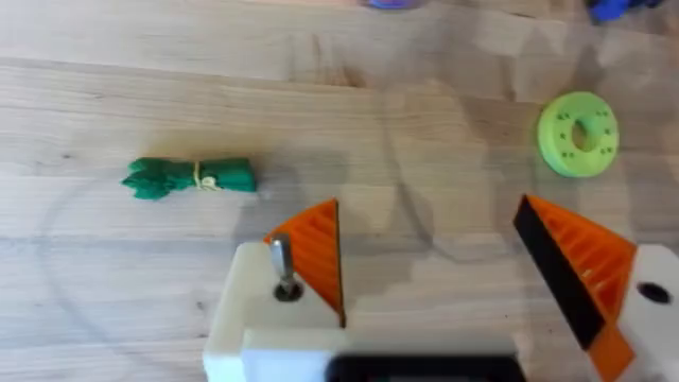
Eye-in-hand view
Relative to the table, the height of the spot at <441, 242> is 0.0 inches.
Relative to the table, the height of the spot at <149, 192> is 0.8 inches.
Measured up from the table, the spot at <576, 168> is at 0.7 inches.
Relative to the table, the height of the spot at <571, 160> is 0.7 inches.
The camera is 13.9 inches above the table.
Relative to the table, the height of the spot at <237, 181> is 0.9 inches.
